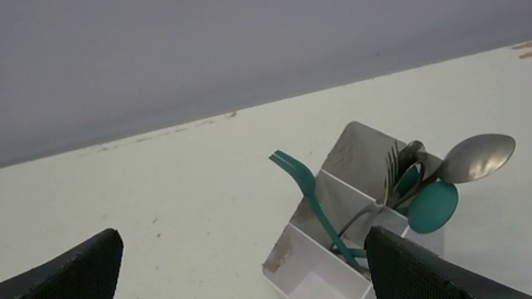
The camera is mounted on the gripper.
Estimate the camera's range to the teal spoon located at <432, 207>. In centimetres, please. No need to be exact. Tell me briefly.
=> 29 centimeters or so.
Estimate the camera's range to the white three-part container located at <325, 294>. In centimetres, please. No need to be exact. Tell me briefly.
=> 42 centimeters or so.
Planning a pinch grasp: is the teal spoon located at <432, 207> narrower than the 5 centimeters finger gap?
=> yep
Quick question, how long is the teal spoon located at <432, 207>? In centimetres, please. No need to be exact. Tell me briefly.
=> Around 4 centimeters, longest side.
